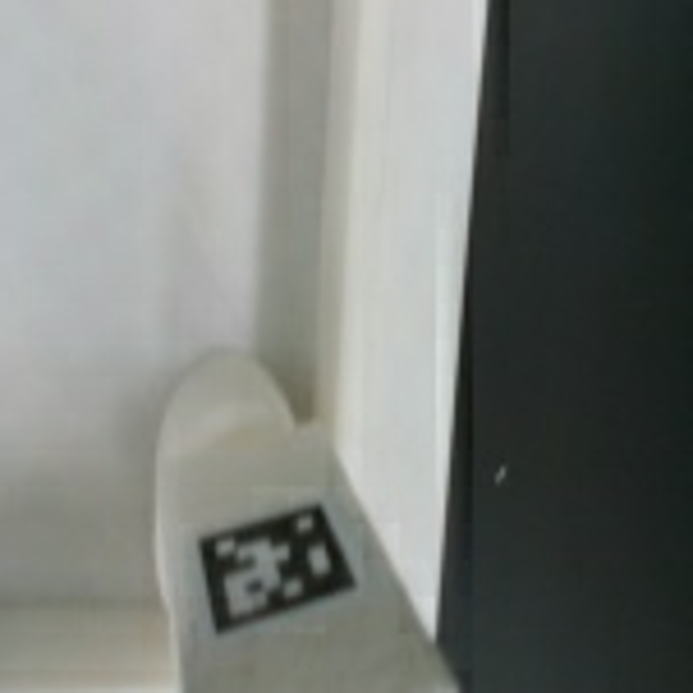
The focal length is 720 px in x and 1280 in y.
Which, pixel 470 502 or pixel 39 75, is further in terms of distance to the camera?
pixel 470 502

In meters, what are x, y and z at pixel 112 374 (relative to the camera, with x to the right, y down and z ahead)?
(-0.052, 0.004, 0.166)

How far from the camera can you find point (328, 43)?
169mm

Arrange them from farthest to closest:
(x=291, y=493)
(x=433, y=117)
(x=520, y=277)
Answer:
(x=520, y=277) → (x=433, y=117) → (x=291, y=493)

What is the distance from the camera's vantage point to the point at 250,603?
102mm

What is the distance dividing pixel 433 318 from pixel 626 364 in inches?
3.13

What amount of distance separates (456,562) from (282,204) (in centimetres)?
7.4

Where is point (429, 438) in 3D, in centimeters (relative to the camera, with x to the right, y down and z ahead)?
(1.8, 1.1, 15.9)

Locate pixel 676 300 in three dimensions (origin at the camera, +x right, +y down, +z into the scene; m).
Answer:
(0.097, -0.008, 0.206)

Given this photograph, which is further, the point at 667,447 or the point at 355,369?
the point at 667,447

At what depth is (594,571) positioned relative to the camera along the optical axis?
211 mm

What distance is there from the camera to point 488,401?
0.195 metres

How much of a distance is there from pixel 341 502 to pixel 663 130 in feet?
0.418

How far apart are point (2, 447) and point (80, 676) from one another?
35 millimetres

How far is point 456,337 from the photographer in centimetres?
15.7

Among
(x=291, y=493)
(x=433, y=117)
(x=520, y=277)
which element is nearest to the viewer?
(x=291, y=493)

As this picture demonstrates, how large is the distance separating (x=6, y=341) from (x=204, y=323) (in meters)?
0.040

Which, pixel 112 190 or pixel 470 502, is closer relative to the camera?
pixel 112 190

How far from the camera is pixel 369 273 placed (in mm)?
151

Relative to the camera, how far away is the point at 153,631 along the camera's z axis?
165 millimetres

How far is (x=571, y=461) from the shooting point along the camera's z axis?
8.02 inches

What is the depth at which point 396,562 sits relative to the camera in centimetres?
16.1
